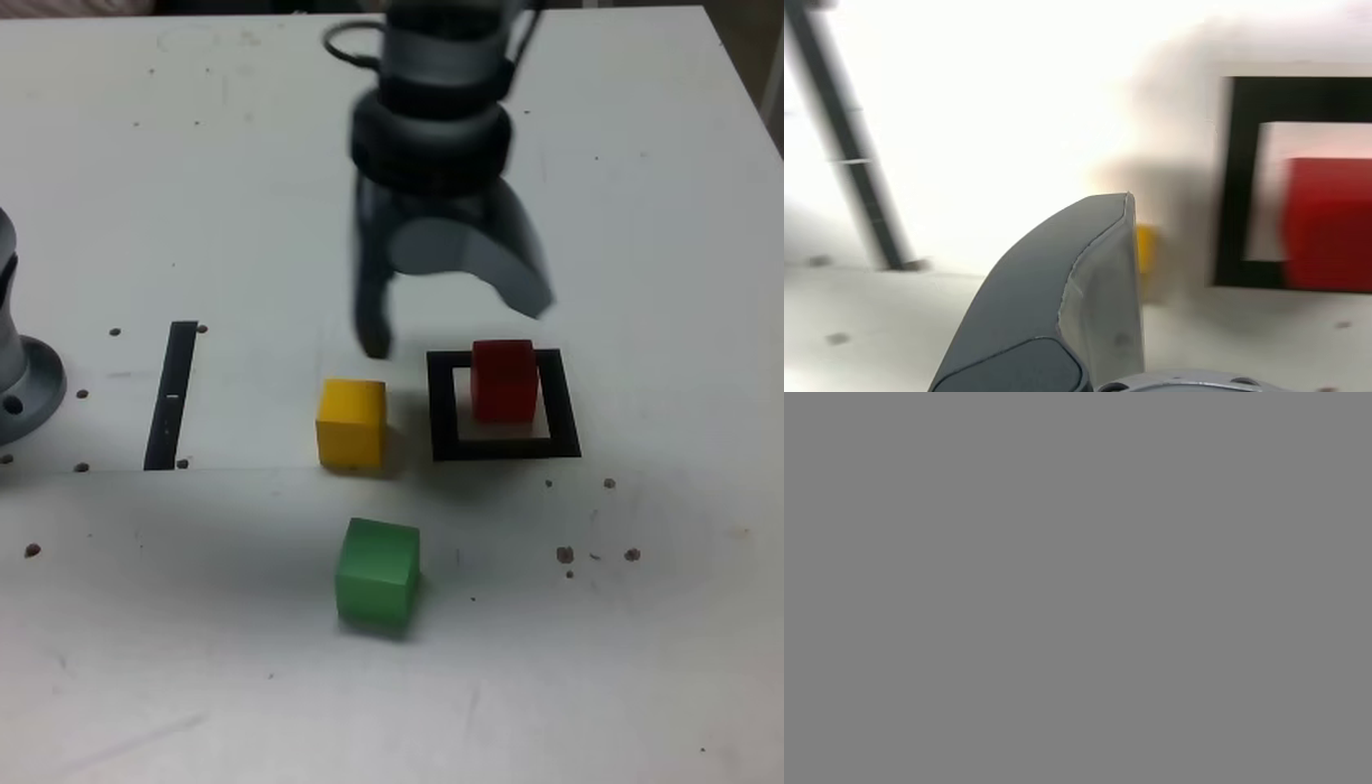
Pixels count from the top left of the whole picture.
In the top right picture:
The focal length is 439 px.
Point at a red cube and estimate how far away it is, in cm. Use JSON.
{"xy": [1351, 239], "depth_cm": 15.6}
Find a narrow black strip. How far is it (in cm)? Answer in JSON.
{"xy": [841, 126], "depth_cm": 20.6}
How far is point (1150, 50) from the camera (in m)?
0.171
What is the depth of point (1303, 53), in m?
0.165
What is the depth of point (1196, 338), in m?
0.251
